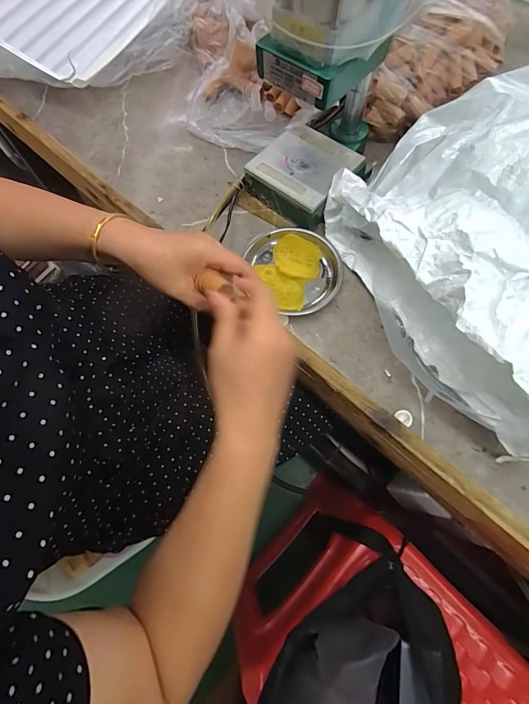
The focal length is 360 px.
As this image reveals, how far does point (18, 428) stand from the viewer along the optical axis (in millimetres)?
215

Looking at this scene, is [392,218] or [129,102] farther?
[129,102]

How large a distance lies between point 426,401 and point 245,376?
252 millimetres

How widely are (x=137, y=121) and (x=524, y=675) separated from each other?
0.949m

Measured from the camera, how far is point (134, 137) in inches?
22.34

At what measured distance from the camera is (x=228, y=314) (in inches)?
11.72

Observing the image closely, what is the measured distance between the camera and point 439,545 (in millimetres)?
864

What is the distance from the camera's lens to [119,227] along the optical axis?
0.327 m

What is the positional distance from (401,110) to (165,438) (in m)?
0.559

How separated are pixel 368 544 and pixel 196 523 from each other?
35.3 centimetres

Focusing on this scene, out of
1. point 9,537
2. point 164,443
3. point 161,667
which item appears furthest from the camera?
point 164,443

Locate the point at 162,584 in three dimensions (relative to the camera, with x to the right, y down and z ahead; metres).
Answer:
(-0.078, 0.169, 0.295)

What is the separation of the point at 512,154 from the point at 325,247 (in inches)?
8.63

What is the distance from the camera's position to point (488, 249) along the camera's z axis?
33.5cm

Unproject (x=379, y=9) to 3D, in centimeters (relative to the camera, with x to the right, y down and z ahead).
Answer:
(10.0, -29.9, 28.3)

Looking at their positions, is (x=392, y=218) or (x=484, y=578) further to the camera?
(x=484, y=578)

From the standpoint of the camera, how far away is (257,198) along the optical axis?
518 millimetres

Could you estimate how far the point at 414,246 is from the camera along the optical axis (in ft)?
1.219

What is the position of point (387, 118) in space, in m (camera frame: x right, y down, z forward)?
(0.181, -0.348, 0.504)

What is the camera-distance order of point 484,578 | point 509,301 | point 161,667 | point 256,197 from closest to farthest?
point 161,667
point 509,301
point 256,197
point 484,578

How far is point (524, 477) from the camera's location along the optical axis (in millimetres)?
407

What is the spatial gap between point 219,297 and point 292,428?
0.268 meters

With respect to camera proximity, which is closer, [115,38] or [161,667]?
[161,667]
